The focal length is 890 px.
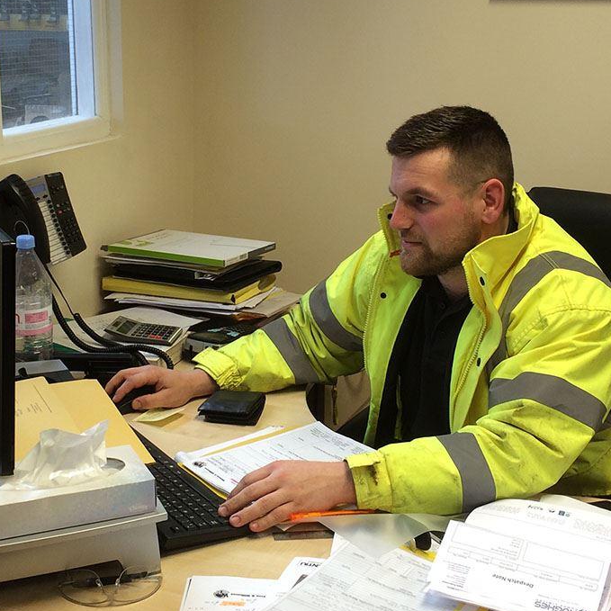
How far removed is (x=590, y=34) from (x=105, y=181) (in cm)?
136

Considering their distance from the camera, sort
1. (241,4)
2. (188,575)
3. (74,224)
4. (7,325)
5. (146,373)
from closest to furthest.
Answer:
(7,325) < (188,575) < (146,373) < (74,224) < (241,4)

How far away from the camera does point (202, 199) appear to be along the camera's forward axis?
2.92m

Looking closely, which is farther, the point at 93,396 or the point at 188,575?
the point at 93,396

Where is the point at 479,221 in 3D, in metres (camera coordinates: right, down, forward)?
(0.34, -0.16, 1.74)

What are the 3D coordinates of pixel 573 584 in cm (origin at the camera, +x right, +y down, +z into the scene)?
(35, 37, 117)

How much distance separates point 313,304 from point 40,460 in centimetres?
94

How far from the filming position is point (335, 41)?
8.63 feet

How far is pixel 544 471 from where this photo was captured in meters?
1.43

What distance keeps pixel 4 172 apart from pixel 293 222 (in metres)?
1.01

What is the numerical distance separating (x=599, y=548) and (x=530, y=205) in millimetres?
728

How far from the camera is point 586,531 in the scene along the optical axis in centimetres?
128

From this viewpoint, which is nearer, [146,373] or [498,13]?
[146,373]

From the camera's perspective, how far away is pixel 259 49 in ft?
8.95

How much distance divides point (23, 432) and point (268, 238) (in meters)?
1.54

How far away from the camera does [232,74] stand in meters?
2.78

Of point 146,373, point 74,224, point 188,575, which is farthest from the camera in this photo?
point 74,224

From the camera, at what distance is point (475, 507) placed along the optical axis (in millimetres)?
1398

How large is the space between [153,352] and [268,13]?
1.22m

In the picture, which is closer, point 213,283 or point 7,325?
point 7,325

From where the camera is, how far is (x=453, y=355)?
1735 mm

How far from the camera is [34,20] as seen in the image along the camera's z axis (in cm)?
224

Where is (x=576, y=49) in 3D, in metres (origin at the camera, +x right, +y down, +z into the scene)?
(0.72, -0.68, 2.37)
